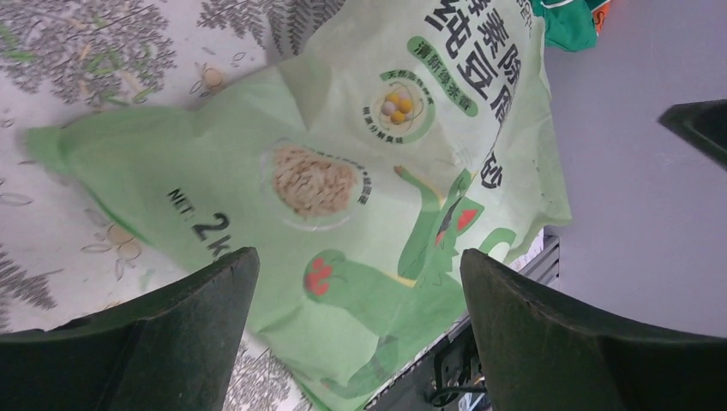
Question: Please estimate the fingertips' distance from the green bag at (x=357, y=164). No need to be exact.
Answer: approx. 0.06 metres

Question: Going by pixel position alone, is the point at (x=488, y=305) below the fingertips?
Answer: yes

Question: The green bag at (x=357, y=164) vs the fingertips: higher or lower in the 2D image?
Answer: higher

